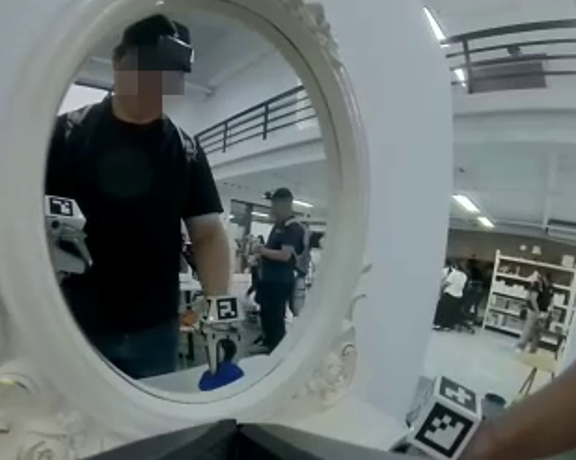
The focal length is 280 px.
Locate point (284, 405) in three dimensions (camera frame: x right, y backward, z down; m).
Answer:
(0.004, -0.435, 0.304)

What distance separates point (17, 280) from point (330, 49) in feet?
1.740

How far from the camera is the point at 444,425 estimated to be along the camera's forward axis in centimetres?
26.0

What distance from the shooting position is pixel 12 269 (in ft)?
0.540

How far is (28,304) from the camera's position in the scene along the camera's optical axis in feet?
0.567

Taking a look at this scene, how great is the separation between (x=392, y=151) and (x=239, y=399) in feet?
2.050

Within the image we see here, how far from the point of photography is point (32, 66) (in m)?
0.174

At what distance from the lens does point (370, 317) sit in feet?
2.068

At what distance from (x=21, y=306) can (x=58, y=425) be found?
143 mm

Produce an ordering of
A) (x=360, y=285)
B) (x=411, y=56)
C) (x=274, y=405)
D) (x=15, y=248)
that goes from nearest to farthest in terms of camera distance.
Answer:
(x=15, y=248) → (x=274, y=405) → (x=360, y=285) → (x=411, y=56)

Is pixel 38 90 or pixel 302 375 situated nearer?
pixel 38 90

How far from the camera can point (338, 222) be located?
544 millimetres

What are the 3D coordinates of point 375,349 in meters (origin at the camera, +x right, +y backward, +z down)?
(0.233, -0.678, 0.295)

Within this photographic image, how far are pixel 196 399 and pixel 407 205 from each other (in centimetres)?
68.3

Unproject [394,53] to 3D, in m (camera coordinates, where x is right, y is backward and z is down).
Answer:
(0.292, -0.715, -0.472)

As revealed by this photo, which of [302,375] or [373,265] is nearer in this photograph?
[302,375]

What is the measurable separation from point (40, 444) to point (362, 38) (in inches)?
34.52

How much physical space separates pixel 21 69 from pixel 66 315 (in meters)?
0.231

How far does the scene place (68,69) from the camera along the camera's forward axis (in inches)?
7.77

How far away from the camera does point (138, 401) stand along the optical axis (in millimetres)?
251

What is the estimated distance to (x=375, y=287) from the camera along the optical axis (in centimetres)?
63.7

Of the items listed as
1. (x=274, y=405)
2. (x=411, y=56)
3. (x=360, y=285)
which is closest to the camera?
(x=274, y=405)
